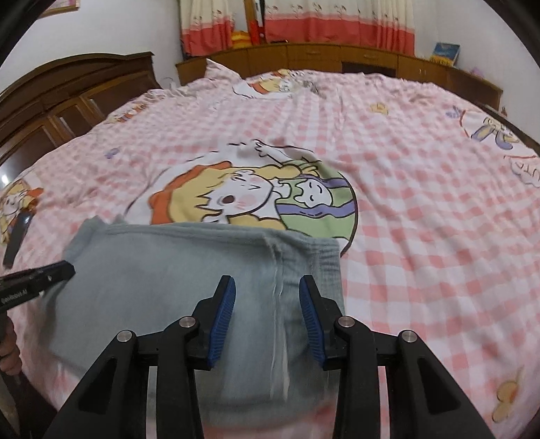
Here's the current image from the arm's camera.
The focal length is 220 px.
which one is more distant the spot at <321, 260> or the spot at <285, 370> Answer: spot at <321, 260>
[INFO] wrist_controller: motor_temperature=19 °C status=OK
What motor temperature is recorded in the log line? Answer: The recorded motor temperature is 19 °C.
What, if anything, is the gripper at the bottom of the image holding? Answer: The gripper is not holding anything.
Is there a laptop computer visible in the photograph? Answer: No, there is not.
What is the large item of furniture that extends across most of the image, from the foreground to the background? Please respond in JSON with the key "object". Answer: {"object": "bed"}
